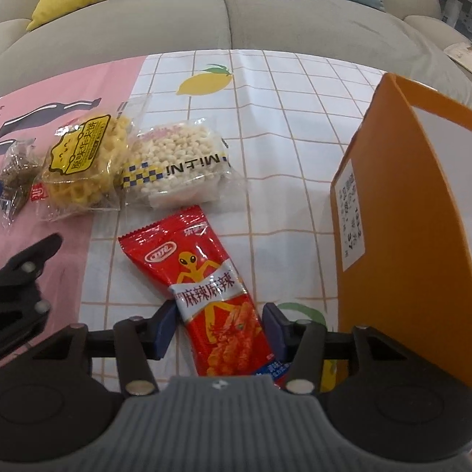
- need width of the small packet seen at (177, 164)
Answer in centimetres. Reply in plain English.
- Best guess: 7.9 centimeters.
